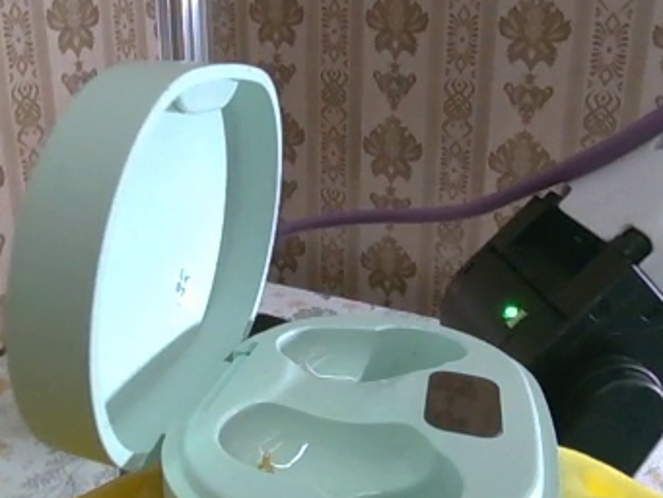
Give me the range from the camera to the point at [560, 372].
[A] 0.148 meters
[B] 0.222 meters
[B] 0.222 meters
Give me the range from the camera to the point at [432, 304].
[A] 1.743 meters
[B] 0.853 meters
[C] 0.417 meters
[B] 0.853 meters
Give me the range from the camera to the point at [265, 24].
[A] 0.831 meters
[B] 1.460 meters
[A] 0.831 meters
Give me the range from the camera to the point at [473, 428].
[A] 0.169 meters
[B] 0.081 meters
[B] 0.081 meters
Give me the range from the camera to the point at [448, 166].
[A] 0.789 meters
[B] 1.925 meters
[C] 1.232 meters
[A] 0.789 meters
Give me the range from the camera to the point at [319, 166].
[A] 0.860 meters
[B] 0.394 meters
[A] 0.860 meters
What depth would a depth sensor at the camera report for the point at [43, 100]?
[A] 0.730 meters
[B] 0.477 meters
[A] 0.730 meters
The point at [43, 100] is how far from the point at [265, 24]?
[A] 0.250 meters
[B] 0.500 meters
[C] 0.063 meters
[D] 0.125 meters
[A] 0.250 meters
